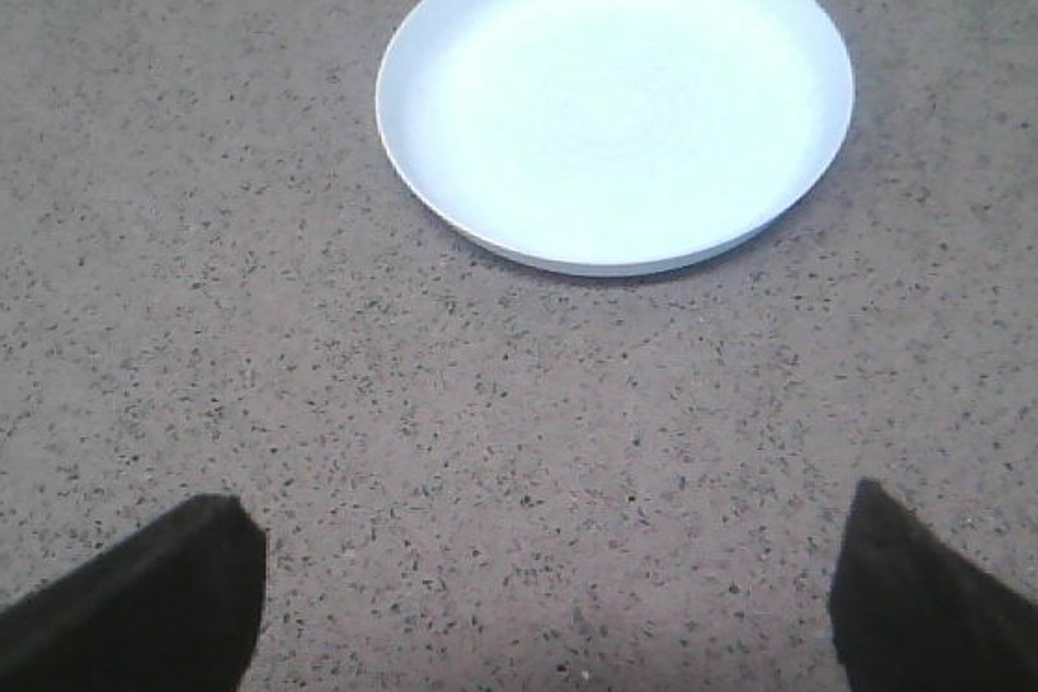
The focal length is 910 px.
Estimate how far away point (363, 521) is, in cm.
28.5
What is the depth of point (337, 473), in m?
0.294
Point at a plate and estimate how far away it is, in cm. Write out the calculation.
Position in the image: (599, 112)
Endpoints: (376, 115), (849, 115)
Size in pixels = 849 - 376 = 473 px
Real size ~ 17.6 cm
Depth = focal length * real size / size in pixels = 910 * 17.6 / 473 = 33.9 cm
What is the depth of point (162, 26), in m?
0.415
